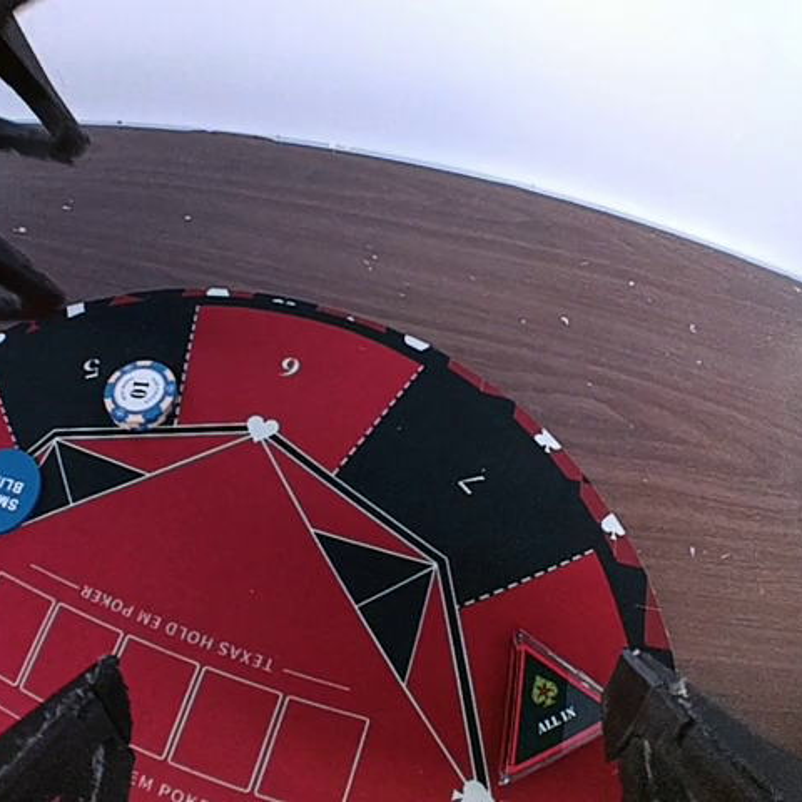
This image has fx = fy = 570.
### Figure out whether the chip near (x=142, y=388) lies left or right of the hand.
left

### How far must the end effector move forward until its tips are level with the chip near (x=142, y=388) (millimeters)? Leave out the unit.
202

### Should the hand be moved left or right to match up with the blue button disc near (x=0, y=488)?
left

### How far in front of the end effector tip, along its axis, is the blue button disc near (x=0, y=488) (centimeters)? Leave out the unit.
14.4

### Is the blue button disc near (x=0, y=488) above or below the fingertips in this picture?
above

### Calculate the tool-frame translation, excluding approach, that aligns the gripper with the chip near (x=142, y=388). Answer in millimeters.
left 120; down 24

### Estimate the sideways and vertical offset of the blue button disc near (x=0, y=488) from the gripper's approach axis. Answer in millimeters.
left 187; down 55

